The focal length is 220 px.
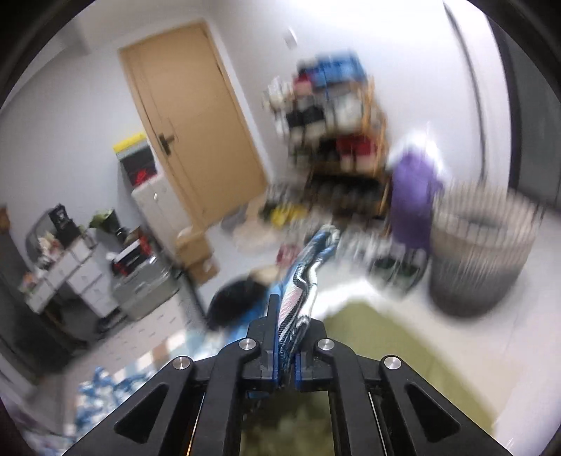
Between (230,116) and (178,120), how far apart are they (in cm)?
47.2

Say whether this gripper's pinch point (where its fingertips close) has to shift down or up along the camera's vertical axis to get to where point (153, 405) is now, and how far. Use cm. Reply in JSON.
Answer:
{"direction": "down", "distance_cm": 1.9}

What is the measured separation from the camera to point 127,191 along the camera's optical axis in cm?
134.2

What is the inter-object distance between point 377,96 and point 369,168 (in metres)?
0.380

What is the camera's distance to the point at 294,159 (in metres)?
1.224

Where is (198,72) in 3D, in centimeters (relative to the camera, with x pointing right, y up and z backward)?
(-75.7, 143.8, -129.7)

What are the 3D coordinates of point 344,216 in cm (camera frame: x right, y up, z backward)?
(31.8, 14.2, -119.1)

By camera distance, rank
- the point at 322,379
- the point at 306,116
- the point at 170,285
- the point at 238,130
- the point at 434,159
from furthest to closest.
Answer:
the point at 238,130
the point at 170,285
the point at 306,116
the point at 434,159
the point at 322,379

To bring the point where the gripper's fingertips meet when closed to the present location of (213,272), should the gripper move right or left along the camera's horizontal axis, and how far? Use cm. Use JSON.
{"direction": "left", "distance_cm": 47.7}

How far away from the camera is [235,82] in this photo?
59.55 inches

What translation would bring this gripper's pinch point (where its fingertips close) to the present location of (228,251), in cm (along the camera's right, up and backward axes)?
(-42.8, -3.2, -137.7)

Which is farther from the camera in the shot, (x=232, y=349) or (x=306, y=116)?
(x=306, y=116)

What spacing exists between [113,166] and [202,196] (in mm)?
860

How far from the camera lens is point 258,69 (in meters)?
1.248

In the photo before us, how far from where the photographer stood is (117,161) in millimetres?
1213

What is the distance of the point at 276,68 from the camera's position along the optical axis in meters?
1.137

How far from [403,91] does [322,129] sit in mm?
432

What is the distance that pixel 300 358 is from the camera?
7.8cm

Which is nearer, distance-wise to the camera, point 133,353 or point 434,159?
point 434,159

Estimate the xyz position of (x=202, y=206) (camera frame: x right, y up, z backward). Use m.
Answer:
(-0.756, 0.319, -1.797)

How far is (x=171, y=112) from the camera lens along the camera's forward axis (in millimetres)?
1336

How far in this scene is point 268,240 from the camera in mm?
1460

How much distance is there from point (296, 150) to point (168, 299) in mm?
1257

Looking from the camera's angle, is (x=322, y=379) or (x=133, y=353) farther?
(x=133, y=353)

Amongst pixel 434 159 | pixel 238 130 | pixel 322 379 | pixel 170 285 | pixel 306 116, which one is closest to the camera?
pixel 322 379

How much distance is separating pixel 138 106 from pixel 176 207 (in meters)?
0.964

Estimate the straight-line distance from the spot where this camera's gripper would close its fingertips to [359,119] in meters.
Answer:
0.857
